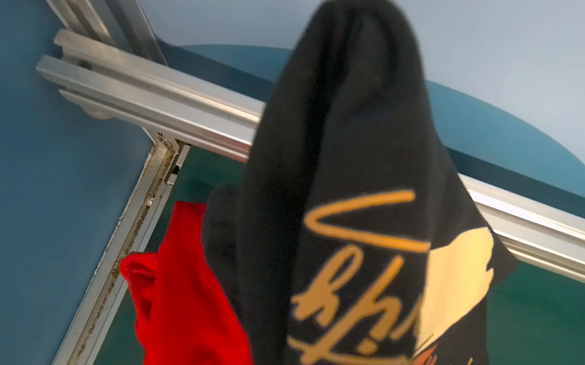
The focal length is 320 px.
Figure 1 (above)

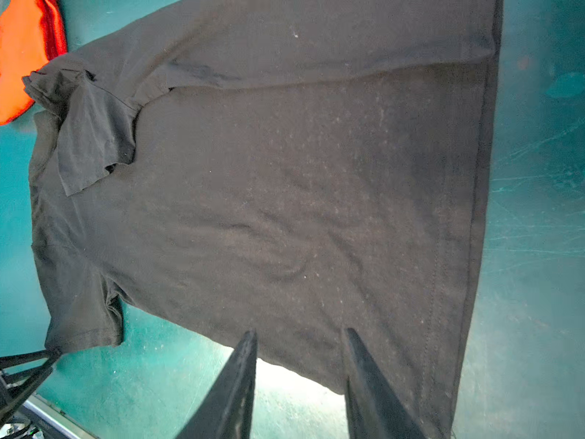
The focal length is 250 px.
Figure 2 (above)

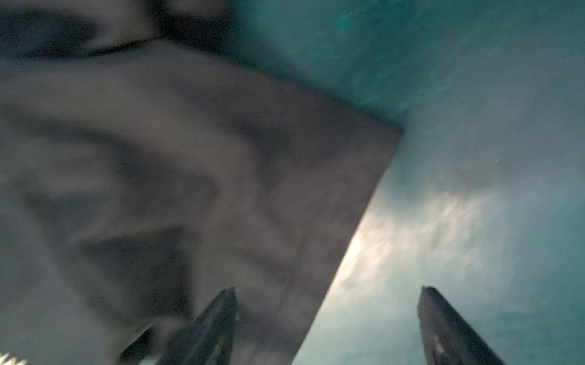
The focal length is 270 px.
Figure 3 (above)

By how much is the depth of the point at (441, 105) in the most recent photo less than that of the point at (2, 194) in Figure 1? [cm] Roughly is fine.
11

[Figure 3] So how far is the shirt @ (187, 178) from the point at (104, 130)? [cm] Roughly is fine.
4

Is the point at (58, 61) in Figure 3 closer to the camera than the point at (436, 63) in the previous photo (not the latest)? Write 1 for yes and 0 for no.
1

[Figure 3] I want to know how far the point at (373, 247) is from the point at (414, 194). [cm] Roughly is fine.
3

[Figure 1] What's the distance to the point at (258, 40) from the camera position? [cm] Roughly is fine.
22

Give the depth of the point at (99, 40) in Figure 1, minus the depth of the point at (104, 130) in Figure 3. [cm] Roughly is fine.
11

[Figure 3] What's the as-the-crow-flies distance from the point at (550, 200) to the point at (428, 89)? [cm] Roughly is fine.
7

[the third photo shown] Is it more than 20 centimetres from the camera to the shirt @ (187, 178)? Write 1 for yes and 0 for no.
0

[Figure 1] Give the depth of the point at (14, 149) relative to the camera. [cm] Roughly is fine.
21

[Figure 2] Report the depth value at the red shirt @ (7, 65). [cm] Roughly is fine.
41

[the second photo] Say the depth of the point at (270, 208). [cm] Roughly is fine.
24

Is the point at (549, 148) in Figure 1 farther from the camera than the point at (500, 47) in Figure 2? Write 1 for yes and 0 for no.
1

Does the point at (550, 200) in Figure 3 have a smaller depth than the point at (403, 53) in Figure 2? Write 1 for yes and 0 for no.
1

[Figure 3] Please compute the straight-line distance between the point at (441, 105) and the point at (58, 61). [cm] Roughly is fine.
15

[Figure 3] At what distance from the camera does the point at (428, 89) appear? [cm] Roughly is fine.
10

